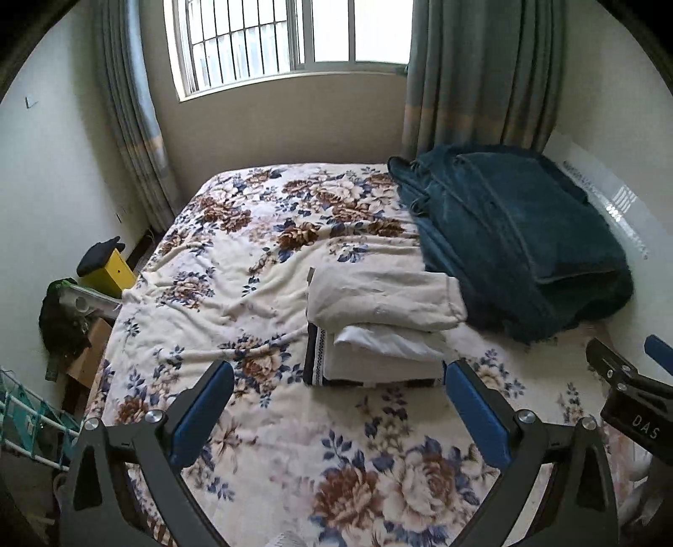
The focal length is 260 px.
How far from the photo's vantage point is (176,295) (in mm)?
640

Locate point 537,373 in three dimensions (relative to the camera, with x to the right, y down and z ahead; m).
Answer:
(0.526, 0.243, 0.512)

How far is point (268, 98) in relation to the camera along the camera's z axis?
1.206 m

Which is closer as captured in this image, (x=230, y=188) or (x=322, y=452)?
(x=322, y=452)

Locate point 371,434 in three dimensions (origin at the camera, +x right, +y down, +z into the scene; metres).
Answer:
(0.056, 0.309, 0.458)

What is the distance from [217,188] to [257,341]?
88.4 cm

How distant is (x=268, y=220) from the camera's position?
2.868ft

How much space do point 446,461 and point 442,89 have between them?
1.684 m

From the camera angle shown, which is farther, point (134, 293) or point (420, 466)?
point (134, 293)

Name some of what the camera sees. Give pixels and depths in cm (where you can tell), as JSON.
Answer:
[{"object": "floral bed", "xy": [236, 269], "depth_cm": 70.3}, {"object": "folded beige garment", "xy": [382, 298], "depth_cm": 45.6}, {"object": "yellow box", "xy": [107, 269]}, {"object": "folded teal blanket", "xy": [517, 240], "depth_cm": 55.9}]

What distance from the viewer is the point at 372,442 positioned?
0.447 metres

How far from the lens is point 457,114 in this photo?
1190 mm

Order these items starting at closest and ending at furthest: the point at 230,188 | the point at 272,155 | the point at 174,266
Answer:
the point at 174,266 → the point at 230,188 → the point at 272,155

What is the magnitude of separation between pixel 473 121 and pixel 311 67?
1.115m

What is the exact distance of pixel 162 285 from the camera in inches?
26.20

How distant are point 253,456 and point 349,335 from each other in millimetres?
327

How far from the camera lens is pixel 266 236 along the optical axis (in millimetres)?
805

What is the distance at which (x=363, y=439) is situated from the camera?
45.1 cm
